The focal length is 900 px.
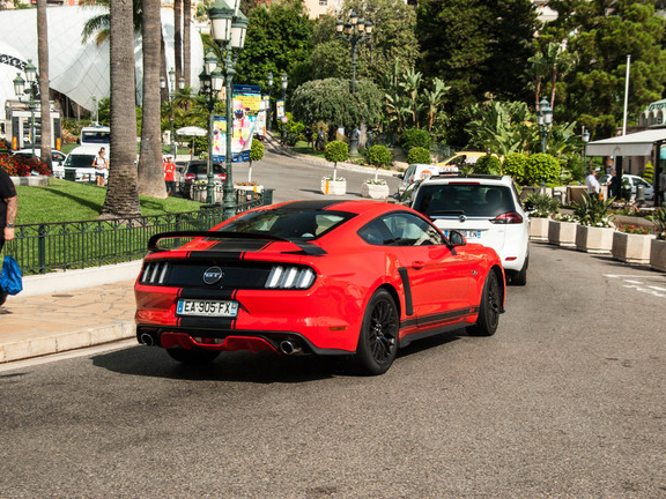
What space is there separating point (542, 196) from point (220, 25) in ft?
44.8

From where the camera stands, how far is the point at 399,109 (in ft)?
230

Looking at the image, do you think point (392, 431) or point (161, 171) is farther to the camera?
point (161, 171)

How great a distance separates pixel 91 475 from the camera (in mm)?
5045

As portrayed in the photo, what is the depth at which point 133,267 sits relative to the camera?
15.5 m

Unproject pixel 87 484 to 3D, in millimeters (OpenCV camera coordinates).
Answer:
(-1327, 1271, 4881)

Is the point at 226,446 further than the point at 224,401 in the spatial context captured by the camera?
No

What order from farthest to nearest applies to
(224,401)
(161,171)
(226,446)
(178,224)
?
(161,171)
(178,224)
(224,401)
(226,446)

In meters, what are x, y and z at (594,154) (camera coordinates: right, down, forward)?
(10.11, -3.68, 34.62)

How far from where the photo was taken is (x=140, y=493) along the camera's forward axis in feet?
15.5

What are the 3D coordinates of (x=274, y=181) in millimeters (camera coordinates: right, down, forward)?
(-3307, -3832, 51047)

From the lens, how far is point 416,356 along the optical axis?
29.4ft

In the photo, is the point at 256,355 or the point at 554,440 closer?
the point at 554,440

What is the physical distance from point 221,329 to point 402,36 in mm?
68975

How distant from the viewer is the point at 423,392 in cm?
721

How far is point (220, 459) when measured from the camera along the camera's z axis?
5.34m

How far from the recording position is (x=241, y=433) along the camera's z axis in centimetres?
591

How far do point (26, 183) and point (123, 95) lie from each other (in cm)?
840

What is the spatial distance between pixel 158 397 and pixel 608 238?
17.9 m

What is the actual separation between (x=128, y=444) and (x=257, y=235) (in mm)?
2342

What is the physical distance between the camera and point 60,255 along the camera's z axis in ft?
45.8

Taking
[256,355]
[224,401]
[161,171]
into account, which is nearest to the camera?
[224,401]

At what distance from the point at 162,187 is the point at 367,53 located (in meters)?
49.1
